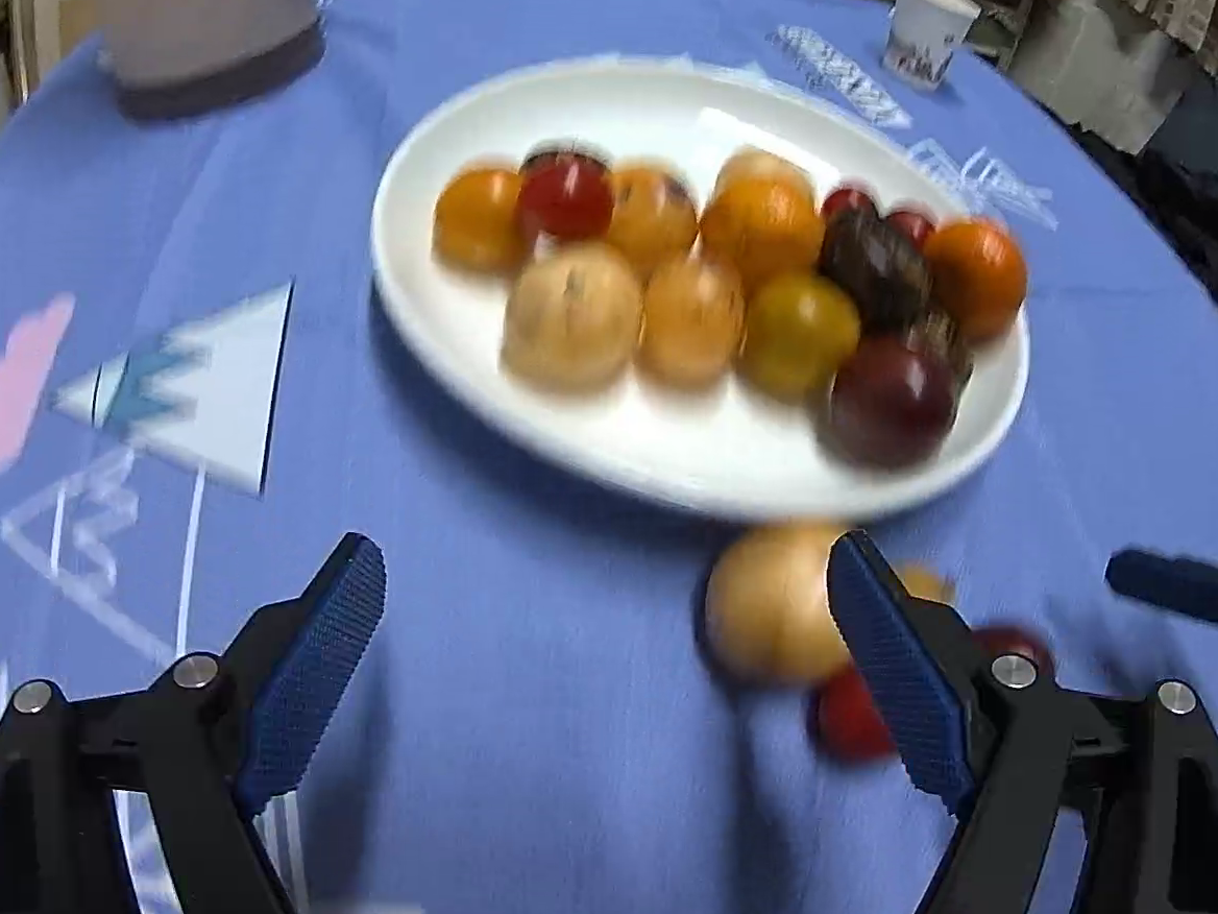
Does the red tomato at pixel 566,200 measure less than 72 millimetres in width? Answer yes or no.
yes
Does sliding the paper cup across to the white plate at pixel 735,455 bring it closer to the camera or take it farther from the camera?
closer
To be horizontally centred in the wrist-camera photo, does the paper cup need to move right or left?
left
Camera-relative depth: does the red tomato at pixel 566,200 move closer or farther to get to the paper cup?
farther
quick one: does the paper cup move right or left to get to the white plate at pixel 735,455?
left
